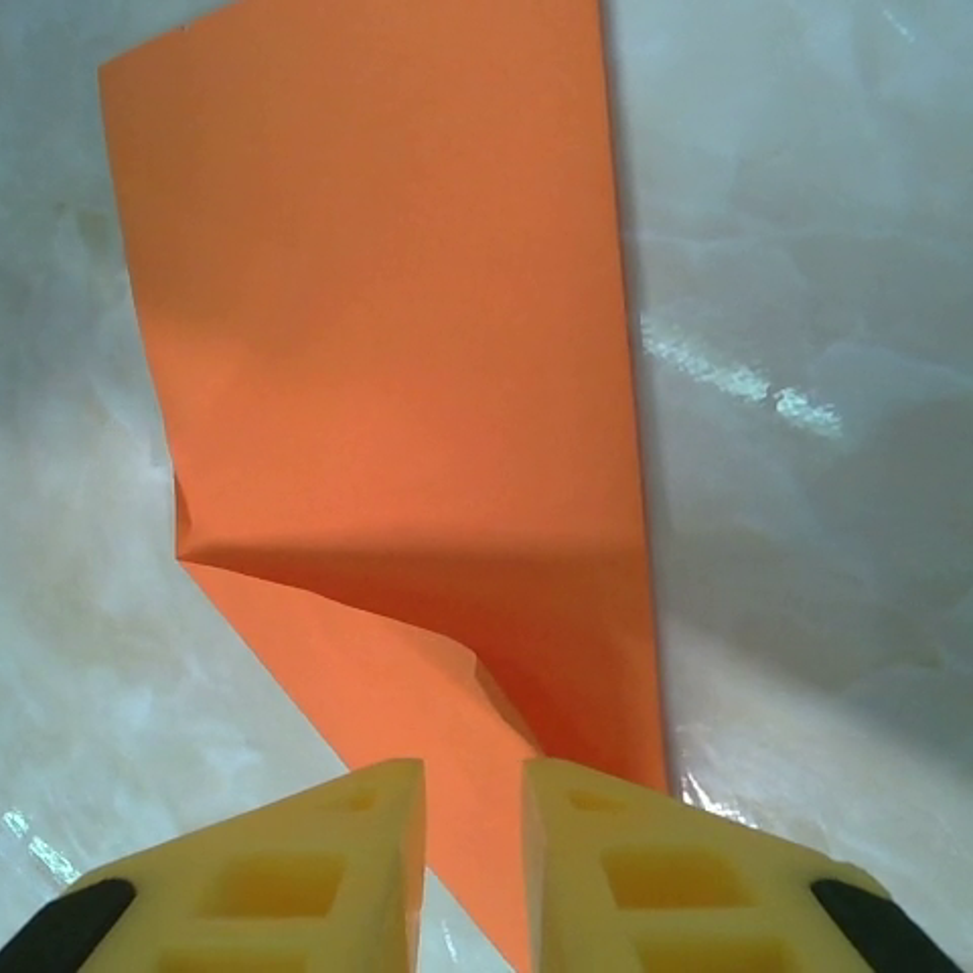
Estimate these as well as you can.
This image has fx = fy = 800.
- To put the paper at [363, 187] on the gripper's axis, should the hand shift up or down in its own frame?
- The gripper should go up.
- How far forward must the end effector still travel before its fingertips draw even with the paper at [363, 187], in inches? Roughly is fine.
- 3 in in the pointing direction.
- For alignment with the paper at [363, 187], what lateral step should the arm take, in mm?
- Maybe 18 mm left.
